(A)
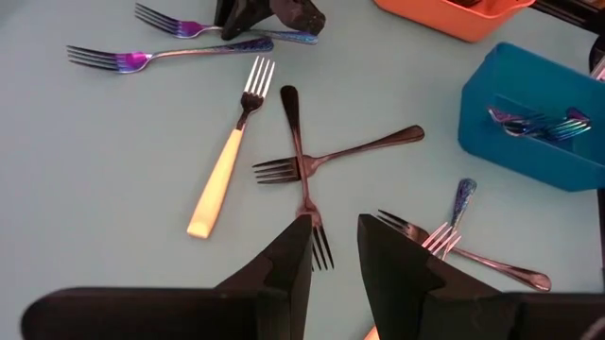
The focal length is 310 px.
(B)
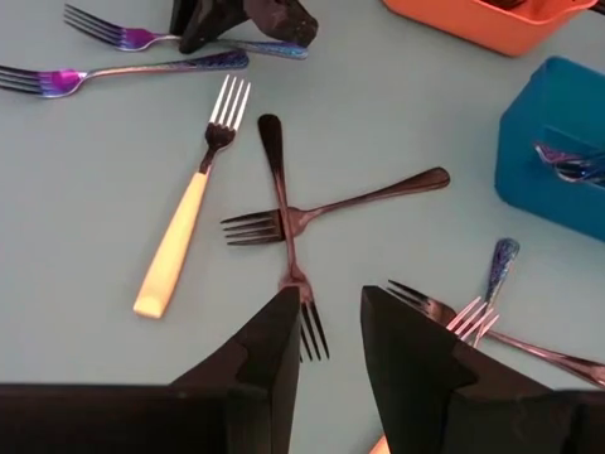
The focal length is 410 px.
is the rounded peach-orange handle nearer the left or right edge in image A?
Left
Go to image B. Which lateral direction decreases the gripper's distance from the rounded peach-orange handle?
Left
